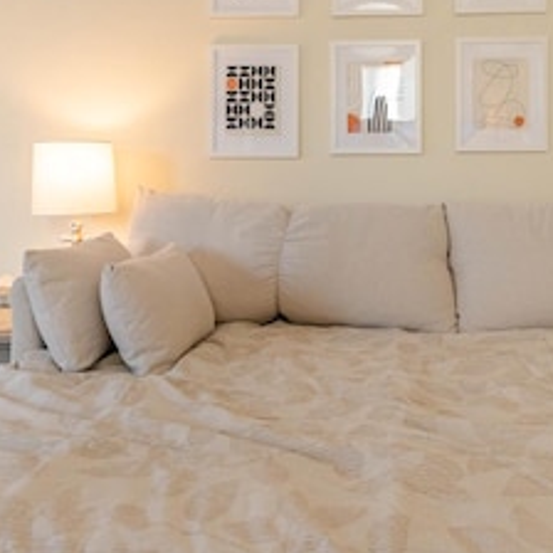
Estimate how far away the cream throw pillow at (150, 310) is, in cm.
192.9
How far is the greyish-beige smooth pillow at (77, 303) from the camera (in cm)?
191.3
